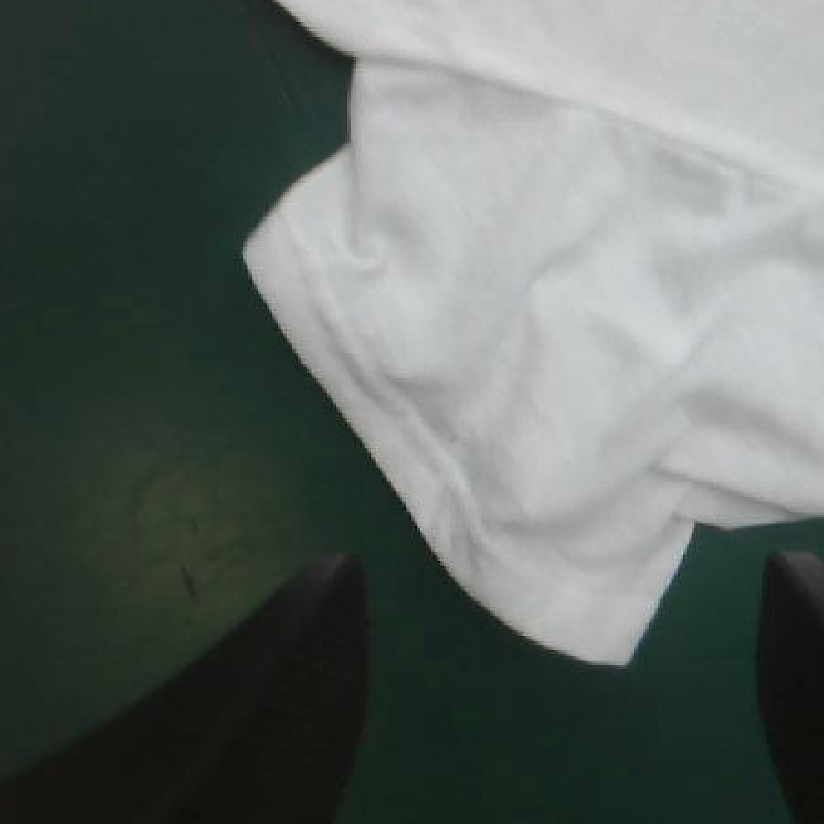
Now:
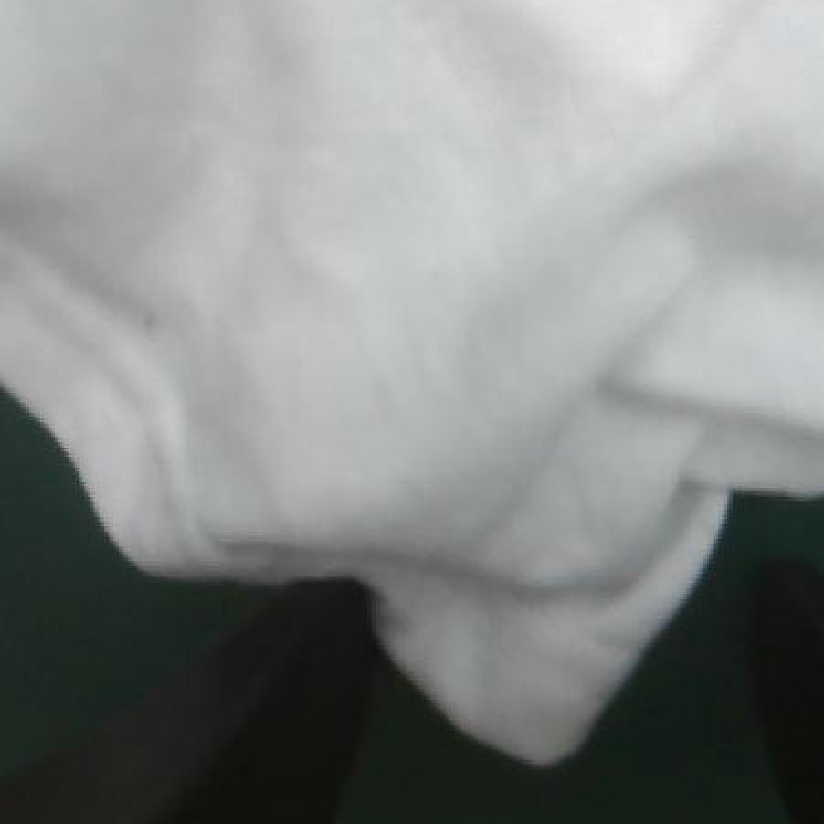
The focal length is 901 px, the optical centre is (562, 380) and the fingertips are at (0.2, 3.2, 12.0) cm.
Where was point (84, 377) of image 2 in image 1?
[417, 462]
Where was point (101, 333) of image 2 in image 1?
[430, 443]
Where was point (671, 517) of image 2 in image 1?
[669, 531]
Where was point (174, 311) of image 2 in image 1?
[466, 434]
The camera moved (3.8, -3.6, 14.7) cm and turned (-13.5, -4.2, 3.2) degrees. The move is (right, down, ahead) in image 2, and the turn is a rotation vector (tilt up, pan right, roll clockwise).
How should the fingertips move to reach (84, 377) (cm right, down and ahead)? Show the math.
Match in image 1: (417, 462)
Lens distortion: small
With the camera's turn undone = (417, 462) rotated by (13.5, 4.2, -3.2) degrees = (483, 255)
Parallax in x = 483 - 84 = 399 px
Pixels from centre = 483 - 562 = -79 px
Depth = (focal length · move right - pixels from centre · move ahead) / parallax = (901 · 3.8 - (-79) · 14.7) / 399 = (3423.8 - (-1161.3)) / 399 = 4585.1 / 399 = 11.5 cm
Right of the camera = (x - centre x) · depth / focal length = (84 - 562) · 11.5 / 901 = -6.1 cm
Down from the camera = (y - centre y) · depth / focal length = (377 - 380) · 11.5 / 901 = 0.0 cm
Offset = (right, down, depth) - fingertips = (-6.1, 0.0, 11.5) - (0.2, 3.2, 12.0) = (-6.3, -3.2, -0.5) cm
Would closing now pinch that exact spot? no
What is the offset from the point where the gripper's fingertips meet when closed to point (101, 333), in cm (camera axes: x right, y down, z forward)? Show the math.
Match in image 1: (430, 443)
Lens distortion: small
With the camera's turn undone = (430, 443) rotated by (13.5, 4.2, -3.2) degrees = (494, 235)
Parallax in x = 494 - 101 = 393 px
Pixels from centre = 494 - 562 = -68 px
Depth = (focal length · move right - pixels from centre · move ahead) / parallax = (901 · 3.8 - (-68) · 14.7) / 393 = (3423.8 - (-999.6)) / 393 = 4423.4 / 393 = 11.3 cm
Right of the camera = (x - centre x) · depth / focal length = (101 - 562) · 11.3 / 901 = -5.8 cm
Down from the camera = (y - centre y) · depth / focal length = (333 - 380) · 11.3 / 901 = -0.6 cm
Offset = (right, down, depth) - fingertips = (-5.8, -0.6, 11.3) - (0.2, 3.2, 12.0) = (-6.0, -3.8, -0.7) cm
Would closing now pinch that exact spot? no
